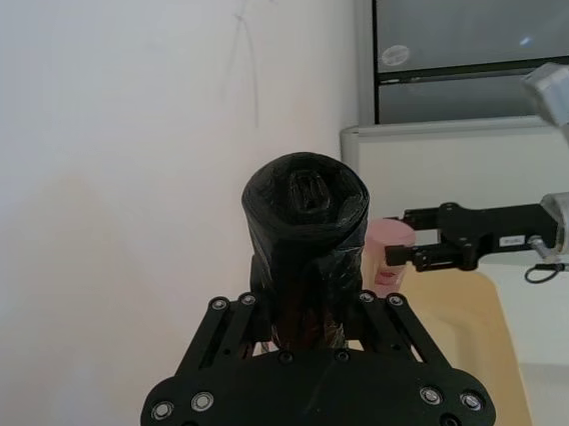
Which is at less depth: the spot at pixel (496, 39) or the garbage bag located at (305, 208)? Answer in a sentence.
From the camera's viewpoint, the closer of the spot at pixel (496, 39) and the garbage bag located at (305, 208) is the garbage bag located at (305, 208).

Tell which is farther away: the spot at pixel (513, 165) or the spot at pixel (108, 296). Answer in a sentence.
Measured from the camera, the farther of the spot at pixel (513, 165) and the spot at pixel (108, 296) is the spot at pixel (513, 165).

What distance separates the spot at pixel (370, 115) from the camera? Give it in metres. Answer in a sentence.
The spot at pixel (370, 115) sits 1.346 m from the camera.

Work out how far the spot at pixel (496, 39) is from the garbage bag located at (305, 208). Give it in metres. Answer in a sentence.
The spot at pixel (496, 39) and the garbage bag located at (305, 208) sit about 1.377 m from each other.

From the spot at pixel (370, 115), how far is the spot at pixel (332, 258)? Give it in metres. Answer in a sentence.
Going straight from the spot at pixel (370, 115) to the spot at pixel (332, 258) covers 1.287 m.

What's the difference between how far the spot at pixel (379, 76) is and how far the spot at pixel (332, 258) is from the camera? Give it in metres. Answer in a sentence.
The camera's distance to the spot at pixel (379, 76) is greater than its distance to the spot at pixel (332, 258) by 1.196 m.

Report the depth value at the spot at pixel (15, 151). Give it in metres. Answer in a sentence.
Judging by eye, the spot at pixel (15, 151) is 0.173 m from the camera.

